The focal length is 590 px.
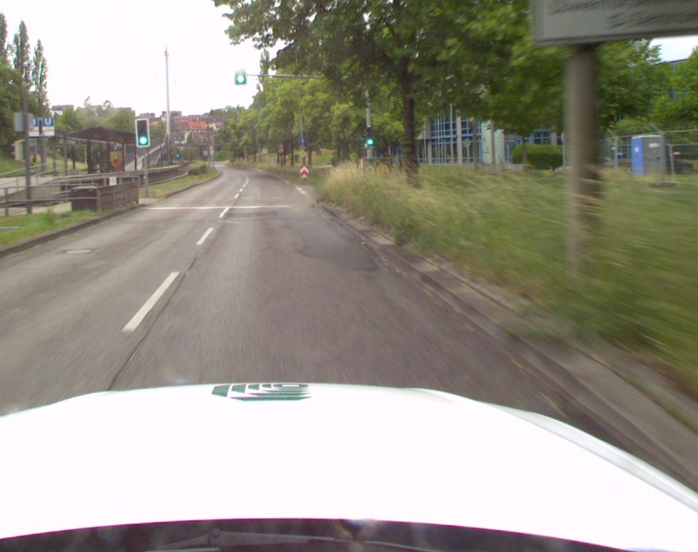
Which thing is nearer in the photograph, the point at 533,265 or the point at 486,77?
the point at 533,265

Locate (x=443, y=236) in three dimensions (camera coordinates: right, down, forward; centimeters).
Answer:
(114, -53, 783)

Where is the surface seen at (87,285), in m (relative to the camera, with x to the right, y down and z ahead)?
(-3.54, 0.16, 7.66)

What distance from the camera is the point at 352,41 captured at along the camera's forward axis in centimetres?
1440

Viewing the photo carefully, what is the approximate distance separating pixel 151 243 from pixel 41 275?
3682 millimetres

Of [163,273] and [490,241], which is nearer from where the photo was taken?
[490,241]

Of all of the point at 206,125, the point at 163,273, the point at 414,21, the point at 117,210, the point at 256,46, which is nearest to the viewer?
the point at 163,273

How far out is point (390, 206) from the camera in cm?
1124

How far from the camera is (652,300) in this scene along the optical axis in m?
3.82

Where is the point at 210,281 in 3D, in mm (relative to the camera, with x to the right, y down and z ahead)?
(-1898, 89, 7926)

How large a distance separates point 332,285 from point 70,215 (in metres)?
11.6

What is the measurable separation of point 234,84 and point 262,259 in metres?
18.4

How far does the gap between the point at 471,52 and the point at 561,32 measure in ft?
30.3

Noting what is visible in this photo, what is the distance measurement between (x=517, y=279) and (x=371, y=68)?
1139 centimetres

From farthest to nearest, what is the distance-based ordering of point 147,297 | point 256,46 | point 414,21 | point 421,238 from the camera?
point 256,46
point 414,21
point 421,238
point 147,297

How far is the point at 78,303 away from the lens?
21.6 ft

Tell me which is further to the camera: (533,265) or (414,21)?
(414,21)

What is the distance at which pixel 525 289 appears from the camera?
6073 millimetres

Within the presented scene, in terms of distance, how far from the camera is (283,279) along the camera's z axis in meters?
8.14

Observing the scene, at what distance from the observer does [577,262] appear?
4.97 m

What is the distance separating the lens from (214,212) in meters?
19.1

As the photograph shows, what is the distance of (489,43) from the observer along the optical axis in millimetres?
12148

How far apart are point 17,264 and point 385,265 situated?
5932 millimetres
